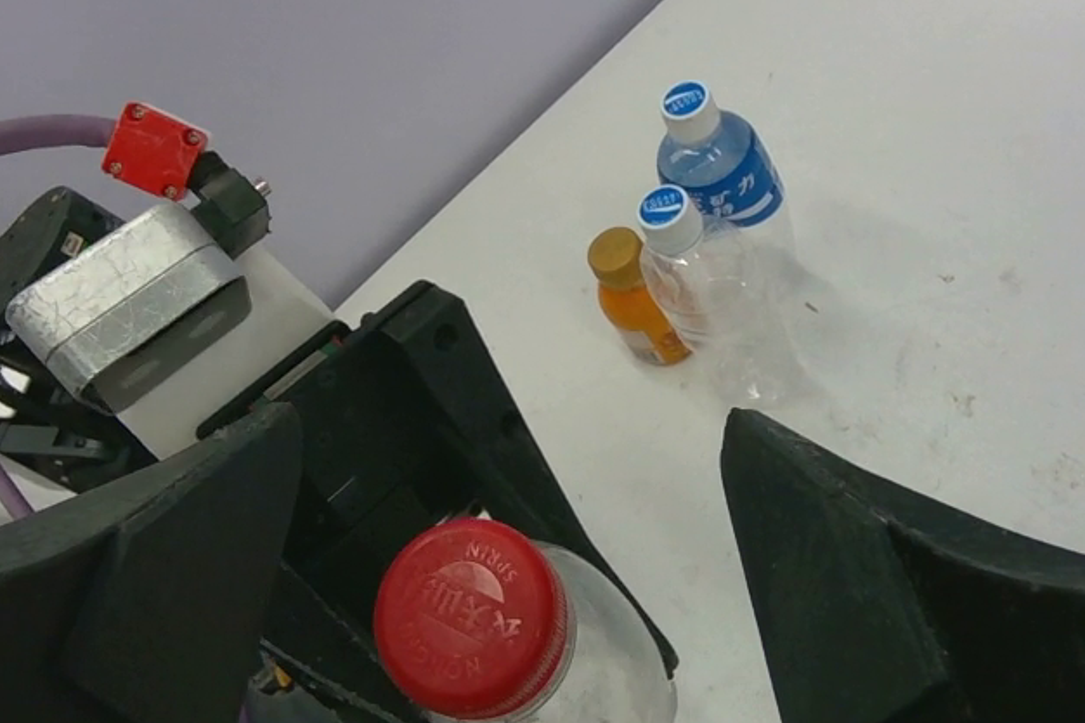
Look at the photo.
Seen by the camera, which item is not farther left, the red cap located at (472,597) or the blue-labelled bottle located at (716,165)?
The blue-labelled bottle.
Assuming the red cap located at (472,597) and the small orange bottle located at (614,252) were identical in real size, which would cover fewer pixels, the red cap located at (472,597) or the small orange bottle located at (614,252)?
The small orange bottle.
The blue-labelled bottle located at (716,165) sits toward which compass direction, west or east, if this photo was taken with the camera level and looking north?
East.
